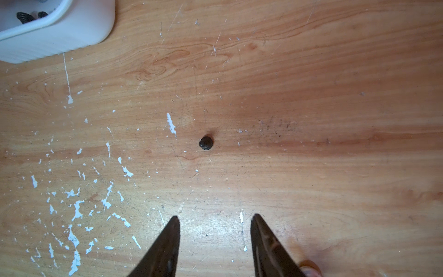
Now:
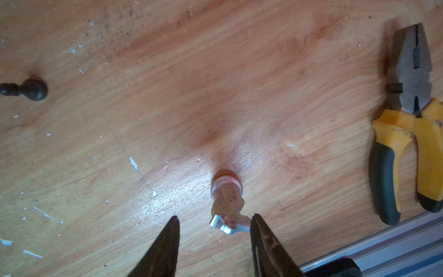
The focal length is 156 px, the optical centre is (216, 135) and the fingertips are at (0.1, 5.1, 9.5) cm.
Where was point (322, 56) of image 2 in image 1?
[435, 214]
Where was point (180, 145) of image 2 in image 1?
[282, 223]
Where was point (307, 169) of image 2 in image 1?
out of view
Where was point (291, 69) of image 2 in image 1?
[401, 211]
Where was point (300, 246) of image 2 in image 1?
out of view
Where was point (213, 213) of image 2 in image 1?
out of view
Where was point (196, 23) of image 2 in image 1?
[331, 148]
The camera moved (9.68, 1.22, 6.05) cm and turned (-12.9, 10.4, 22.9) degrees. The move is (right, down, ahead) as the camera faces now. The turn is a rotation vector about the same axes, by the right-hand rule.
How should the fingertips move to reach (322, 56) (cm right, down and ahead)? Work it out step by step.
Match in image 1: (435, 214)
Lens distortion: small
Without the rotation = (435, 214) rotated by (12.9, -10.4, -22.9) degrees = (368, 99)
Disparity in x = 368 - 322 = 46 px
Pixels from centre = 368 - 216 = 152 px
Depth = (focal length * move right - pixels from centre * move ahead) / disparity = (156 * 9.68 - 152 * 6.05) / 46 = (1510.08 - 919.6) / 46 = 590.48 / 46 = 12.8 cm
Right of the camera ~ 8.8 cm
Down from the camera ~ -6.0 cm
From the fingertips = (right, down, depth) - fingertips = (8.8, -6.0, 12.8) - (0.1, 5.1, 9.5) = (8.7, -11.1, 3.3) cm
Would closing now pinch that exact spot? no
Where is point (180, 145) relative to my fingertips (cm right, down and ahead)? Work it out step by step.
Match in image 1: (282, 223)
Lens distortion: small
Without the rotation = (282, 223) rotated by (12.9, -10.4, -22.9) degrees = (266, 156)
Disparity in x = 266 - 180 = 86 px
Pixels from centre = 266 - 216 = 50 px
Depth = (focal length * move right - pixels from centre * move ahead) / disparity = (156 * 9.68 - 50 * 6.05) / 86 = (1510.08 - 302.5) / 86 = 1207.58 / 86 = 14.0 cm
Right of the camera = (x - centre x) * depth / focal length = (180 - 216) * 14.0 / 156 = -3.2 cm
Down from the camera = (y - centre y) * depth / focal length = (145 - 135) * 14.0 / 156 = 0.9 cm
From the fingertips = (right, down, depth) - fingertips = (-3.2, 0.9, 14.0) - (0.1, 5.1, 9.5) = (-3.3, -4.2, 4.5) cm
Would closing now pinch that exact spot? no
